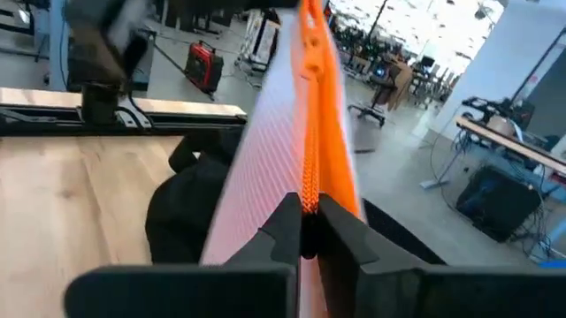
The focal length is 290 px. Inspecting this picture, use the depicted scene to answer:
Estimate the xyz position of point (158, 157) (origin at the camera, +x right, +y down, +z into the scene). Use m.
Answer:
(-0.220, -0.004, 0.508)

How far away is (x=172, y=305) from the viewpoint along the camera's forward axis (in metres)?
0.033

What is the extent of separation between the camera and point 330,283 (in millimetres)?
78

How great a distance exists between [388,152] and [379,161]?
449 millimetres

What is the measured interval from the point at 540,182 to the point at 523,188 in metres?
0.385

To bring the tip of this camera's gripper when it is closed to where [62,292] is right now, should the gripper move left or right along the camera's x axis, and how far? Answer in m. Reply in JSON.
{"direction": "left", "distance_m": 0.217}

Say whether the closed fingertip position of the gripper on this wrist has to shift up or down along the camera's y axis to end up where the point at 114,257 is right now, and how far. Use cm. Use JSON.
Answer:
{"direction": "down", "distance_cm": 9.0}

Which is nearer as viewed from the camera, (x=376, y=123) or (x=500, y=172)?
(x=500, y=172)

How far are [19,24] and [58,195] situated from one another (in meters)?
2.727

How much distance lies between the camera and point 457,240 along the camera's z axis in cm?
220.6

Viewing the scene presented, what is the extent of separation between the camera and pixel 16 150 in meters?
0.402

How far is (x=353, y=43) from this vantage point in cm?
450.7

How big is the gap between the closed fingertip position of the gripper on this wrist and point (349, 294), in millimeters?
47

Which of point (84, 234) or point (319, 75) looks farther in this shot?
point (84, 234)

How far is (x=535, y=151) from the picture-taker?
7.750 ft

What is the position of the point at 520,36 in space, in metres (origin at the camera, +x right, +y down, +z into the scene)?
(3.079, -1.590, 3.630)

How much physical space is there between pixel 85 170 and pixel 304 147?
1.386 ft

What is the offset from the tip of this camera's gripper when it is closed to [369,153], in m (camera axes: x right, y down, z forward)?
(0.997, -0.094, 3.162)

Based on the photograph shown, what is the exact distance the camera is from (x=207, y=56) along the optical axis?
309.2 cm

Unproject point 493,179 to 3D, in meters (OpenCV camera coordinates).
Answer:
(1.887, 0.178, 2.515)

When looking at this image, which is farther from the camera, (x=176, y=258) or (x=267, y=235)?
(x=176, y=258)

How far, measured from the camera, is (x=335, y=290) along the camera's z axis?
74mm

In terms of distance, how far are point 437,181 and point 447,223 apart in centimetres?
81.4

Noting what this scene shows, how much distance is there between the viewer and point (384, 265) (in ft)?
0.187

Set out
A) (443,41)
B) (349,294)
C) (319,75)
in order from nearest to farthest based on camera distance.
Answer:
(349,294) < (319,75) < (443,41)

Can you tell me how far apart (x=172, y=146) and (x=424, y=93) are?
4.995 metres

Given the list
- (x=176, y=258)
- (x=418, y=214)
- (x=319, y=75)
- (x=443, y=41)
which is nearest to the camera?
(x=319, y=75)
